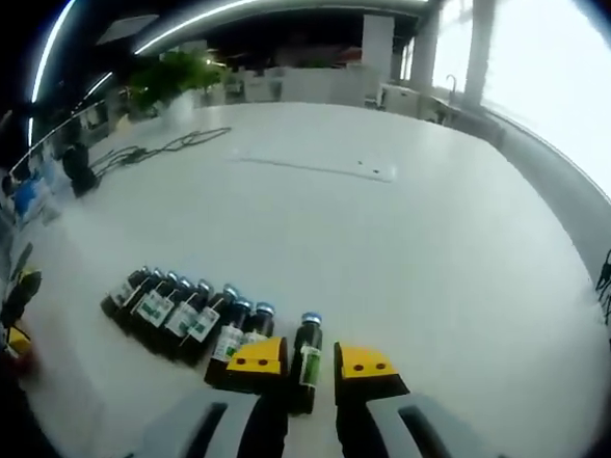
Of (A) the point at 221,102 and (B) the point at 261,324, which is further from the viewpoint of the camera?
(A) the point at 221,102

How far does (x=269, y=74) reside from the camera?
3618 mm

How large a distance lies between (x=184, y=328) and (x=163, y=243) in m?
0.126

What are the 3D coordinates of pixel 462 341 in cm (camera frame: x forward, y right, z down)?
(12.3, 12.3, 8.9)

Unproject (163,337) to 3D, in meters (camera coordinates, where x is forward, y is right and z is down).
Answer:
(0.122, -0.105, 0.078)

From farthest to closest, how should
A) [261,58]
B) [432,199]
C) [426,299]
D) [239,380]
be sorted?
[261,58], [432,199], [426,299], [239,380]

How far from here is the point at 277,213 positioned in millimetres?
245

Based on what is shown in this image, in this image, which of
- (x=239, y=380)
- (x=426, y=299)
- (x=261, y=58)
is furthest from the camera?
(x=261, y=58)

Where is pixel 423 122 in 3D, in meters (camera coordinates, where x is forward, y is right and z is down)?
(0.666, 0.435, -0.407)

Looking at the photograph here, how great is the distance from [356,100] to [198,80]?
31.24 inches

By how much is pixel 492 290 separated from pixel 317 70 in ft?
4.296

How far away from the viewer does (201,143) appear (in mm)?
459

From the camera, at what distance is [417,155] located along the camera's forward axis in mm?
389

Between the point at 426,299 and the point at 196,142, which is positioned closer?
the point at 426,299

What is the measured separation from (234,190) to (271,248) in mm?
126

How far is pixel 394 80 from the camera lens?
11.072ft

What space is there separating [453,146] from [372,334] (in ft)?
1.869

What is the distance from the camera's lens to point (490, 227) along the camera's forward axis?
223mm

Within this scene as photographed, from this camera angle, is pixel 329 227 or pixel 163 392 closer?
pixel 163 392

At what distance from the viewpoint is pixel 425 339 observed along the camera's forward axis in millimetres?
131

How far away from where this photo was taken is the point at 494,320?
13.0 centimetres

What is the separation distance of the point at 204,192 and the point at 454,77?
263.8cm

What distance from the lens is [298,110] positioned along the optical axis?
2.227 feet
